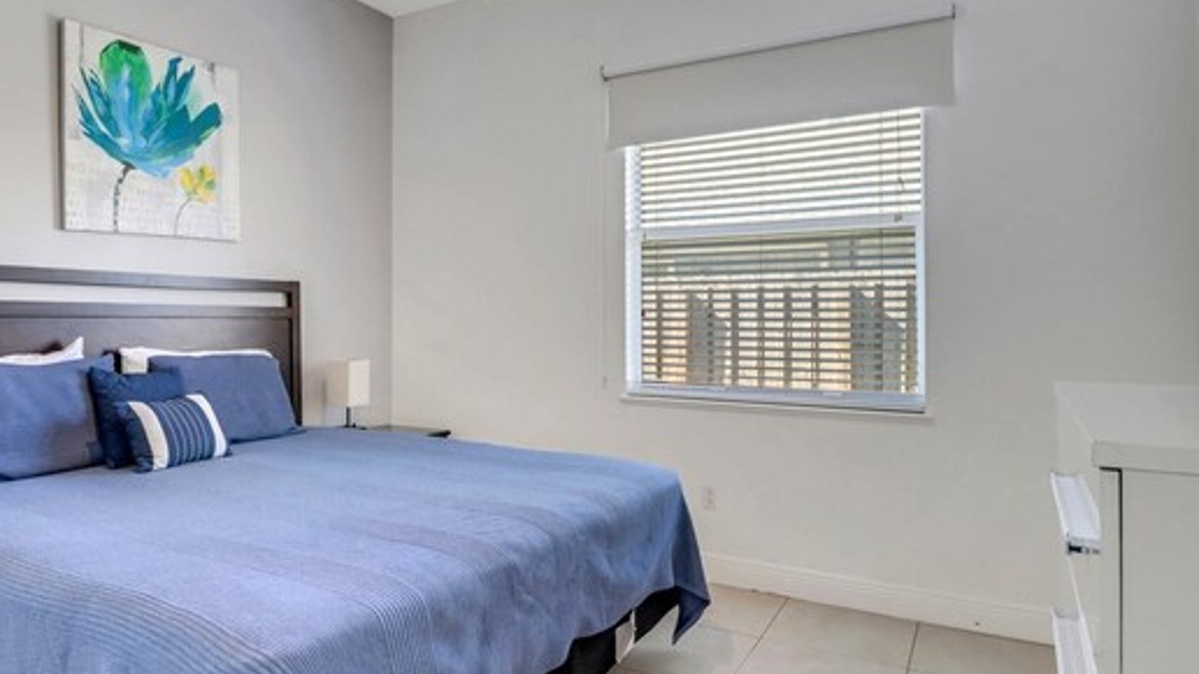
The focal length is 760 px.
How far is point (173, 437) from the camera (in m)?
2.541
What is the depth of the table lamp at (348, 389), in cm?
375.8
